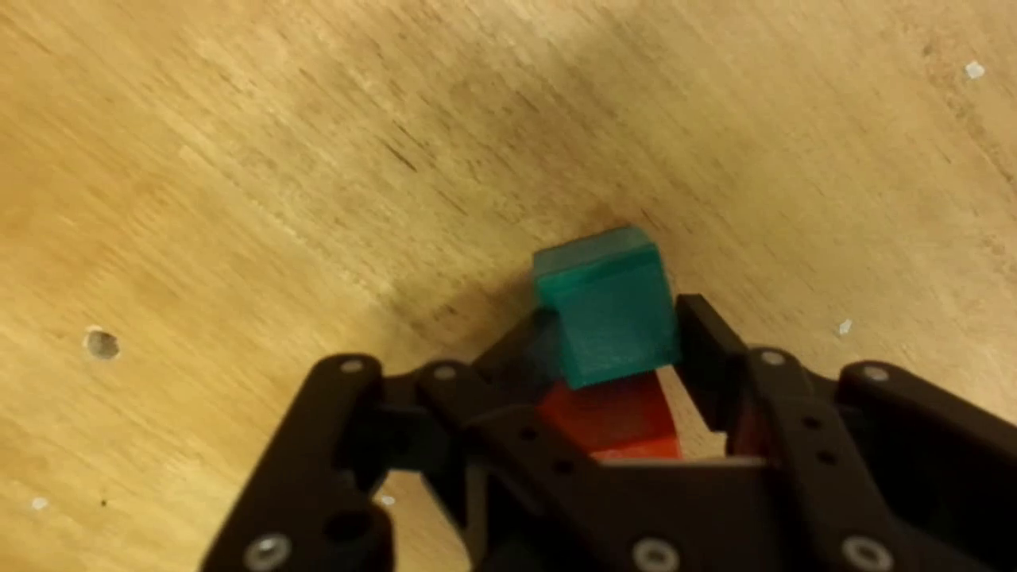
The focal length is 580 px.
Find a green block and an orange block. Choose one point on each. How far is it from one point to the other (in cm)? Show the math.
Green block: at (612, 313), depth ≈ 15.6 cm
Orange block: at (623, 414), depth ≈ 15.9 cm
Gap in the image plane ≈ 2.8 cm
Depth gap = 15.9 - 15.6 = 0.3 cm
Straight-line distance = sqrt(gap in the image plane^2 + depth gap^2) = sqrt(2.8^2 + 0.3^2) = 2.8 cm
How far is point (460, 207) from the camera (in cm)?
17.4
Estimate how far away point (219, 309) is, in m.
0.185
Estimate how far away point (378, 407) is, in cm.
10.8
